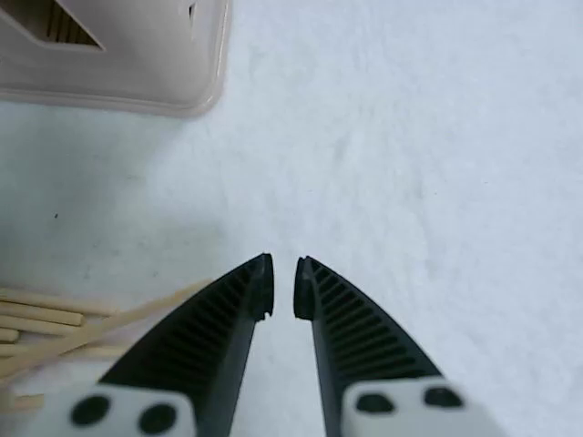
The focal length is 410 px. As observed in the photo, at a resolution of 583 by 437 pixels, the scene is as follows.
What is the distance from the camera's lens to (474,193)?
0.612 feet

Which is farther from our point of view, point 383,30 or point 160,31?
point 383,30

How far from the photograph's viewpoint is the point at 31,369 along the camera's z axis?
0.601 feet

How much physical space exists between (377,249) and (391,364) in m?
0.100

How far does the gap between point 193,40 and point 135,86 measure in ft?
0.114

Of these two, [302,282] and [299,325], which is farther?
[299,325]

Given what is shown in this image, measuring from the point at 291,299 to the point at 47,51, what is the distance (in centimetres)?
13.3

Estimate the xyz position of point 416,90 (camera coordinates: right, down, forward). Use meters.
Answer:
(0.060, -0.056, 0.191)

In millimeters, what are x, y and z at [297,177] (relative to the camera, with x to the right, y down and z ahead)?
(5, -16, 189)

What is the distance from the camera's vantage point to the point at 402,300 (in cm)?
18.4

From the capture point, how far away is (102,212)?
0.621ft

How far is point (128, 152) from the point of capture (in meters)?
0.191

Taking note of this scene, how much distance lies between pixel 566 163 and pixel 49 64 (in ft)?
0.716

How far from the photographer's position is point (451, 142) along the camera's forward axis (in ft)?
0.619

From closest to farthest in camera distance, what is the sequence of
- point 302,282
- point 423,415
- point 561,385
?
1. point 423,415
2. point 302,282
3. point 561,385

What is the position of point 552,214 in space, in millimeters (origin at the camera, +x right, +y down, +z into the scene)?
(118, 1, 185)

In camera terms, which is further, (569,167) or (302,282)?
(569,167)

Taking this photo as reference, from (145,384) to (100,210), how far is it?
128 mm

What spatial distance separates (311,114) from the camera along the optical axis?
19.1cm

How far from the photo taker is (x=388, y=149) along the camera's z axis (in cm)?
18.9

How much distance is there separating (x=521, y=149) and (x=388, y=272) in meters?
0.082

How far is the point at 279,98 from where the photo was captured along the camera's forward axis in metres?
0.192

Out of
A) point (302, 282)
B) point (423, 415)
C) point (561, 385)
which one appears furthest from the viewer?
point (561, 385)
